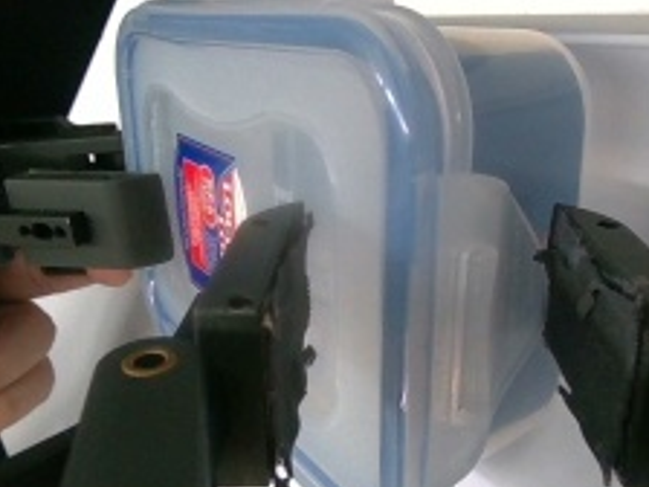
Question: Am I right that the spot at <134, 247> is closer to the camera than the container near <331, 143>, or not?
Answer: no

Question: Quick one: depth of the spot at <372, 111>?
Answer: about 8.1 centimetres

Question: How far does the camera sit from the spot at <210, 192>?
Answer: about 15.2 centimetres

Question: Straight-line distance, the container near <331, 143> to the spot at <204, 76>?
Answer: about 5.6 centimetres

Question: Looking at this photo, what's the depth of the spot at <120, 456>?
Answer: about 5.7 centimetres

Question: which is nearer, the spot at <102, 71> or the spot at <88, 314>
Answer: the spot at <88, 314>

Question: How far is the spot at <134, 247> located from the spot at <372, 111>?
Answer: about 9.3 centimetres

